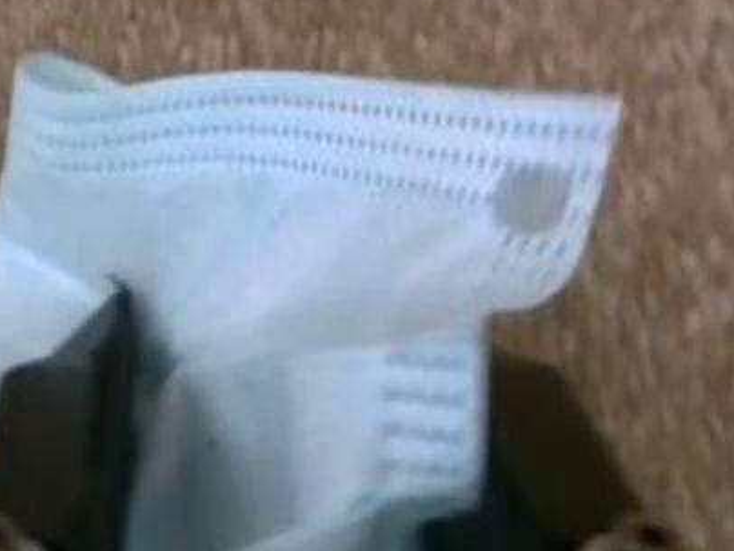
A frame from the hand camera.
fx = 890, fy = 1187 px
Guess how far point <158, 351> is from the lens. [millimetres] 122 mm
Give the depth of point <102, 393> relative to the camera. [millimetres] 99 mm
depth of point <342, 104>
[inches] 5.0 in
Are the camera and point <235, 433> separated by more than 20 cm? no
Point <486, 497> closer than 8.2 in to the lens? yes
